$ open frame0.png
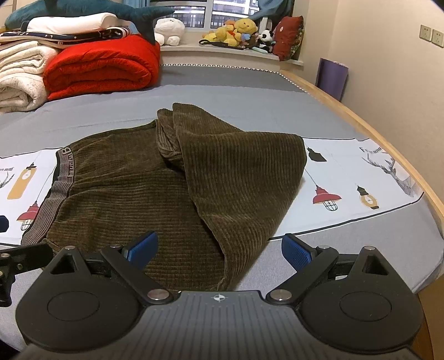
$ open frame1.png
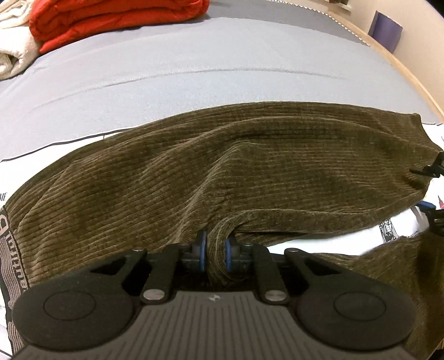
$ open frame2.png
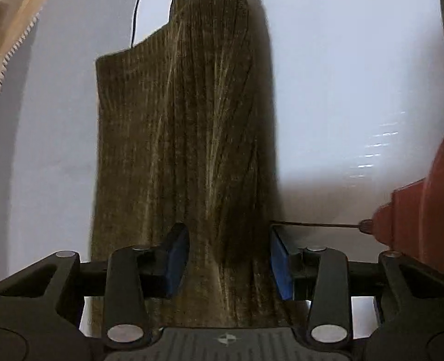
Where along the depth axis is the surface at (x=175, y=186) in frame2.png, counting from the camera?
It's 16.2 cm away.
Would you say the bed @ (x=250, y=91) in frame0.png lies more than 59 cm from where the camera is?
Yes.
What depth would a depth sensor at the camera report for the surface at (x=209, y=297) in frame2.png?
Its depth is about 15.1 cm.
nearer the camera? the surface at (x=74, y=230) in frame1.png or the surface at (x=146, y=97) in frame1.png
I'd say the surface at (x=74, y=230) in frame1.png.
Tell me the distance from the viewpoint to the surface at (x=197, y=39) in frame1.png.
I'd say 41.0 cm.
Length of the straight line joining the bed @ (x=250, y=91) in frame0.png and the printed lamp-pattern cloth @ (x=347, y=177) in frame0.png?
62.3 cm or so.
